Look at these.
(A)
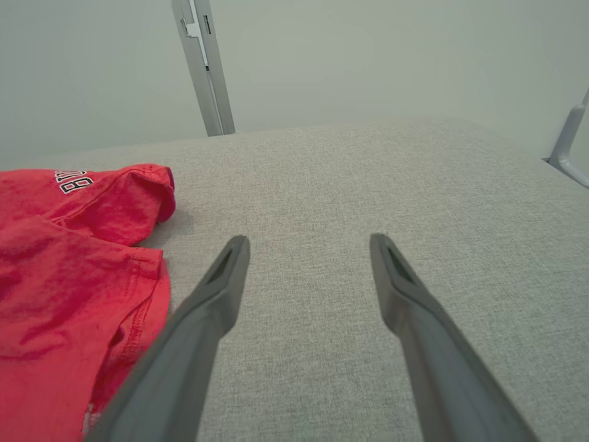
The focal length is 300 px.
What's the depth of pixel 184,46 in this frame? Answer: about 599 mm
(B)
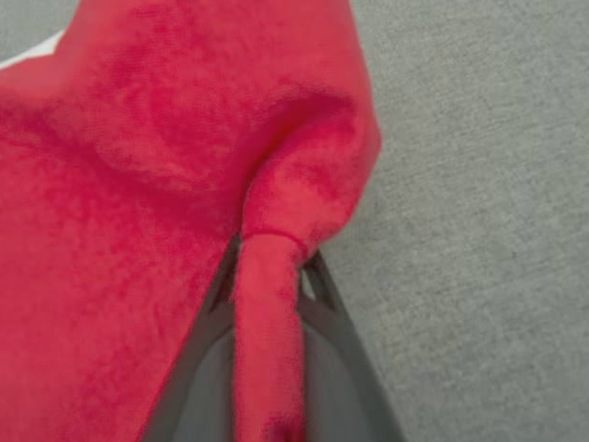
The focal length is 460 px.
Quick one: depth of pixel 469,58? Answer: about 176 mm
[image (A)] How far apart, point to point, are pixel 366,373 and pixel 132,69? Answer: about 708 mm
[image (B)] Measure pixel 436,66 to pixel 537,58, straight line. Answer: about 36 mm
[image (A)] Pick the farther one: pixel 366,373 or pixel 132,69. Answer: pixel 132,69
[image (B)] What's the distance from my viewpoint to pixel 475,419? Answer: about 124 mm
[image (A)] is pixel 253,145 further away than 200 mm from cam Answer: yes
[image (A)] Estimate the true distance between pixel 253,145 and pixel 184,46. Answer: about 370 mm
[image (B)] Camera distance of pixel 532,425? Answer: about 123 mm
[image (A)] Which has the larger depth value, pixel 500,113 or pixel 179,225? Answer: pixel 500,113
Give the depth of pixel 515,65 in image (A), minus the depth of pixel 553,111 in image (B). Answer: 513 mm
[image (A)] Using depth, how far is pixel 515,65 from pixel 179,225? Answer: about 824 mm
